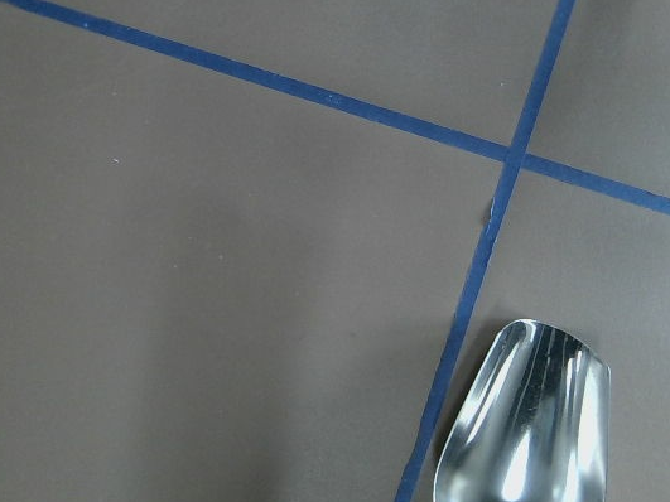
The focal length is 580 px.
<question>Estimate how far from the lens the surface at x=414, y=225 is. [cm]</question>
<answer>36.7 cm</answer>
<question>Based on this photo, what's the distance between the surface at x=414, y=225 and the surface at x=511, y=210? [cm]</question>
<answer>6.1 cm</answer>
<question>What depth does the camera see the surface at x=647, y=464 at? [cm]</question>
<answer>36.9 cm</answer>
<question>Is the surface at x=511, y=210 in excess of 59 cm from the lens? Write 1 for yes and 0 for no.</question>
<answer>0</answer>
